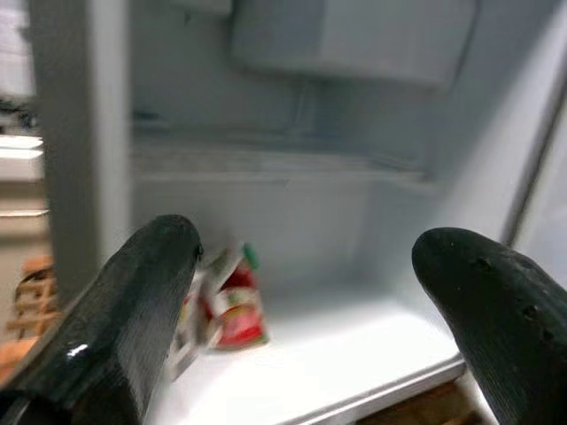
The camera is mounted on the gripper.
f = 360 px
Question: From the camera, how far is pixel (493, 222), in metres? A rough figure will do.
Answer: Roughly 0.37 metres.

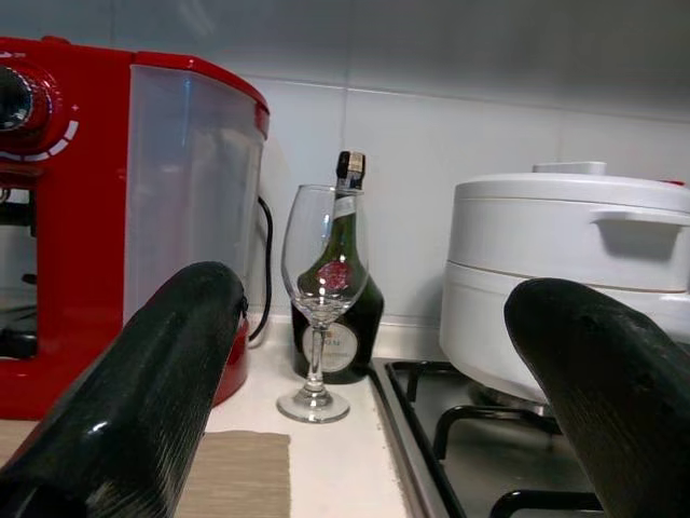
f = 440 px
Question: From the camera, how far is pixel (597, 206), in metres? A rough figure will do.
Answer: Roughly 0.30 metres.

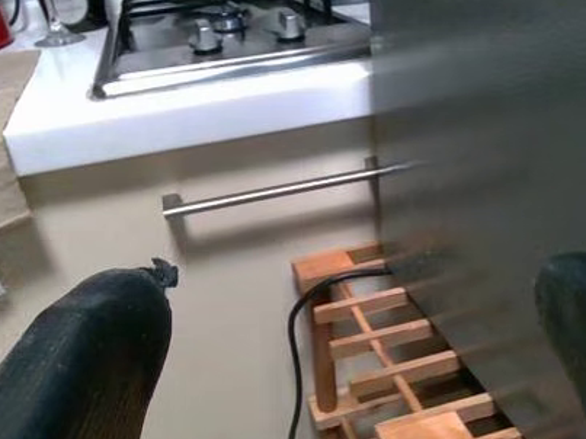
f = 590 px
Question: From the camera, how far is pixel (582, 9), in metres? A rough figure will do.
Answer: Roughly 0.22 metres.

